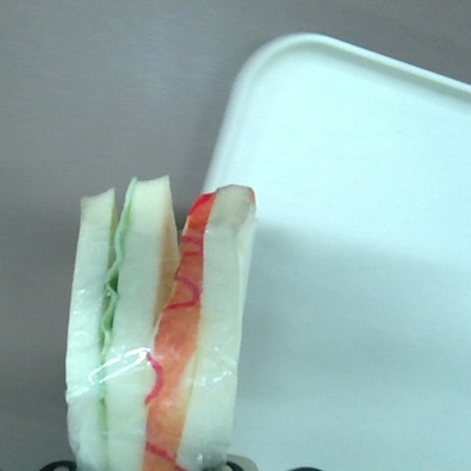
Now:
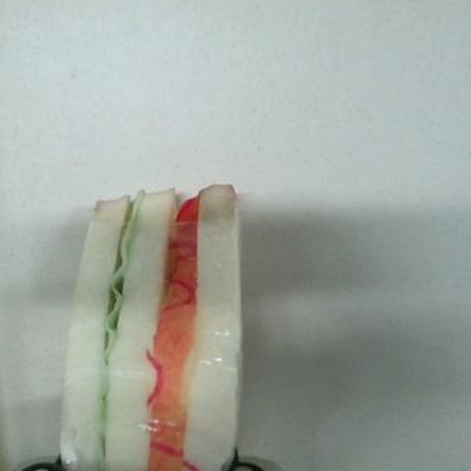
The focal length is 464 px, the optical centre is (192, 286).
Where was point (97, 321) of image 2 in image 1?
moved
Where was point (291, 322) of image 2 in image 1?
[383, 343]
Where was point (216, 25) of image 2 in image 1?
[411, 148]
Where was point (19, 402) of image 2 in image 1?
hidden
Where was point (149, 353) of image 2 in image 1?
moved
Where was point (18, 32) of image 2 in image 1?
[289, 111]
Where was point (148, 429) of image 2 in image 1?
moved
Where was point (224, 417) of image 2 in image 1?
moved
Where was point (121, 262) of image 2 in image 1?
moved
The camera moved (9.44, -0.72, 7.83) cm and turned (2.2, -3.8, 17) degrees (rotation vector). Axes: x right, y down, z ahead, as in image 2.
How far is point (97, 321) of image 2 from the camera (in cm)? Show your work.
Match in image 1: it moved, so can't triangulate
Depth by eye ≈ 13.2 cm
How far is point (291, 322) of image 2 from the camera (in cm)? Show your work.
Match in image 1: (383, 343)
Lens distortion: small
With the camera's turn undone = (383, 343) rotated by (-2.2, 3.8, -17) degrees = (432, 298)
Parallax in x = 432 - 291 = 141 px
Pixels from centre = 432 - 192 = 240 px
Depth = (focal length * move right - pixels from centre * move ahead) / parallax = (464 * 9.44 - 240 * 7.83) / 141 = (4380.16 - 1879.2) / 141 = 2500.96 / 141 = 17.7 cm
